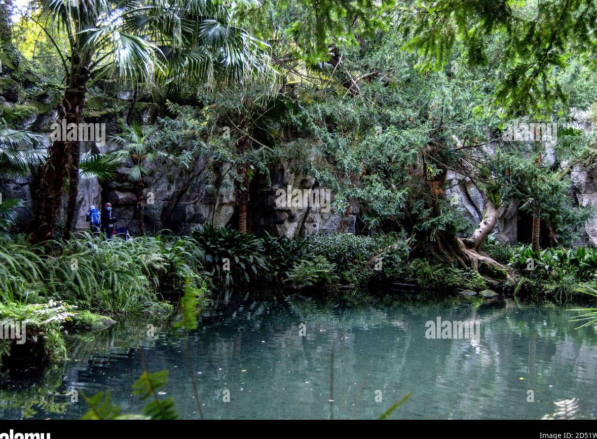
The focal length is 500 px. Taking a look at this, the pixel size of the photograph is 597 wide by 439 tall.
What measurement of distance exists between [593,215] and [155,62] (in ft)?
58.4

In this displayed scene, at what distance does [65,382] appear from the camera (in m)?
5.09

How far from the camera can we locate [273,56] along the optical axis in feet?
46.1

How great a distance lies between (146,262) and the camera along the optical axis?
1011cm

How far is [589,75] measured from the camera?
535 inches

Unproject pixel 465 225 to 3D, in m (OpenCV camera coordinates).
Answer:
(5.18, 0.18, 15.32)

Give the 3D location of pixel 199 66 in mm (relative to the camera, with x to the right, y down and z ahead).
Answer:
(-1776, -2764, 8964)

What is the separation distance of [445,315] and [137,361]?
707 cm

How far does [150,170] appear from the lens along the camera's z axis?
17.2 meters

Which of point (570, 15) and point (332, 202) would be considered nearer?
point (570, 15)

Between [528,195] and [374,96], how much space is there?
533 cm

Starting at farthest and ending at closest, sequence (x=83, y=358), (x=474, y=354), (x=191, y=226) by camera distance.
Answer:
(x=191, y=226)
(x=474, y=354)
(x=83, y=358)

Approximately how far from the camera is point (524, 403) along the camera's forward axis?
189 inches

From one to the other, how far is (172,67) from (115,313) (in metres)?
4.46

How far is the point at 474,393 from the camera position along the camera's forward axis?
519 centimetres

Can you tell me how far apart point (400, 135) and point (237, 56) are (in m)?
5.34

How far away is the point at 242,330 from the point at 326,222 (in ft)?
43.8

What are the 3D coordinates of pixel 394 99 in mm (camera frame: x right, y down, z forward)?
(2733, -3424, 14082)

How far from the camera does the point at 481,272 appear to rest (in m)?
16.2

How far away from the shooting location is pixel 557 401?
488cm
